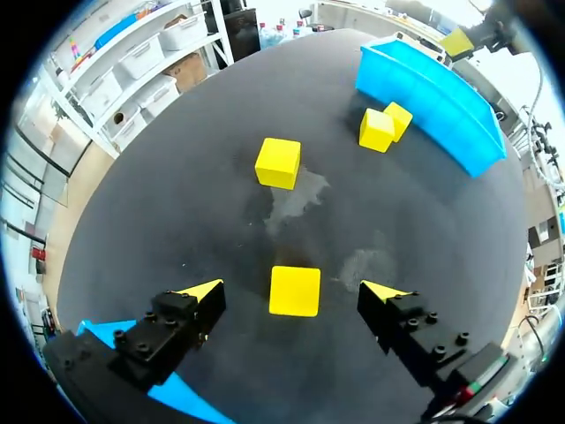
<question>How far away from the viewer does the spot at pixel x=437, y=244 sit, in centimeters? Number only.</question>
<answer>14.2</answer>
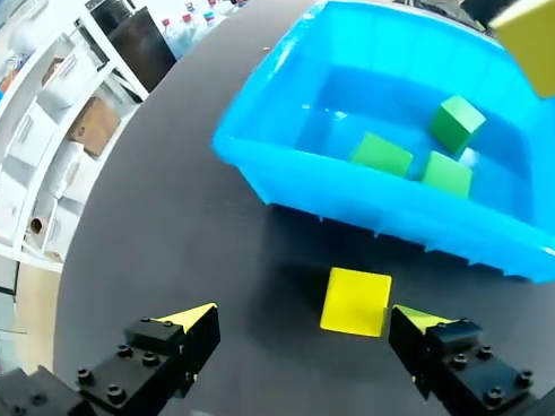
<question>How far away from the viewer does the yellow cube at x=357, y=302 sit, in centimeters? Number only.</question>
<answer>10.0</answer>
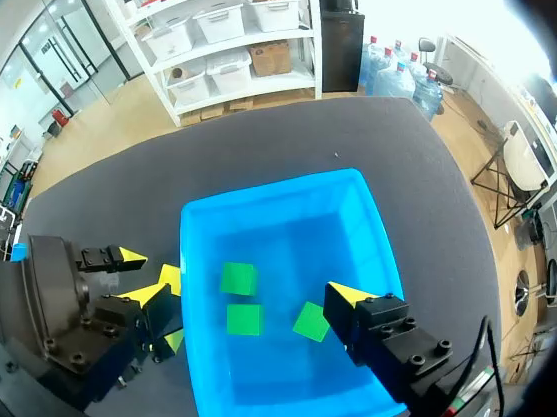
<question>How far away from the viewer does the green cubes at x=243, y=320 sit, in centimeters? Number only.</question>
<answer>16.5</answer>
